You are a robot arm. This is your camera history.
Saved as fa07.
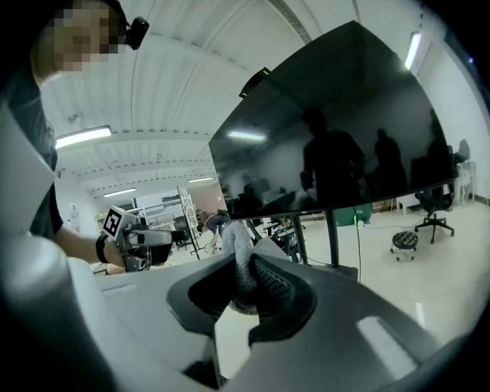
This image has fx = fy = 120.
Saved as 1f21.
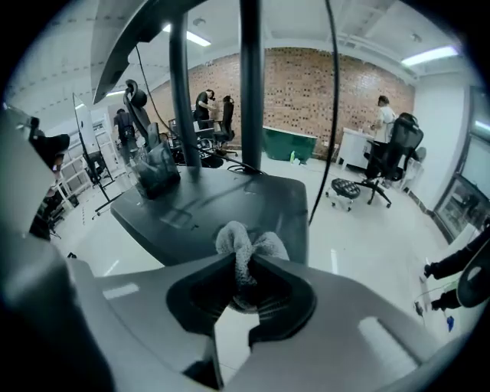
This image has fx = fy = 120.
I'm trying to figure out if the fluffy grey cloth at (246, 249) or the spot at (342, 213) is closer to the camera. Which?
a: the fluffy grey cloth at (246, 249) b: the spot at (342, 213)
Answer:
a
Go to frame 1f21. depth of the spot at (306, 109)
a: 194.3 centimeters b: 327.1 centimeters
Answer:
a
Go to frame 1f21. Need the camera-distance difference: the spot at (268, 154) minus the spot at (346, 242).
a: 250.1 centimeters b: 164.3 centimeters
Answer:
b
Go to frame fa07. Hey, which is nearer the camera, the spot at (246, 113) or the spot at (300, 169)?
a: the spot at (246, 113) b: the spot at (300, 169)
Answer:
b
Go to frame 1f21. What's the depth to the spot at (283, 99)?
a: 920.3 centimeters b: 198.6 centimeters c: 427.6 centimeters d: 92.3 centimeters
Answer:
b
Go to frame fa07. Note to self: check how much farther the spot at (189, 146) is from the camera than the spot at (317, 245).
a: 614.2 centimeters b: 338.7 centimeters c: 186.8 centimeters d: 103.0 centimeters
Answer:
d
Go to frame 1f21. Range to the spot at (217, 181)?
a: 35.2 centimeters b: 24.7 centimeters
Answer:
b
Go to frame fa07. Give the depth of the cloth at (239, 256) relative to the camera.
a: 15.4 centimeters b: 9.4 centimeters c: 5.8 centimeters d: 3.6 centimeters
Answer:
b
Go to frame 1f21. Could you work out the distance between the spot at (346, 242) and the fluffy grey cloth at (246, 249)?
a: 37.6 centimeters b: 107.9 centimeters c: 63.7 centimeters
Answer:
b
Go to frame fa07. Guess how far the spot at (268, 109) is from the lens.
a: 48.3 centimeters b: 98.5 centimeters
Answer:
a
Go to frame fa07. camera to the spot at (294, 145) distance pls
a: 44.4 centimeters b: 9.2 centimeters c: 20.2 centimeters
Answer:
a
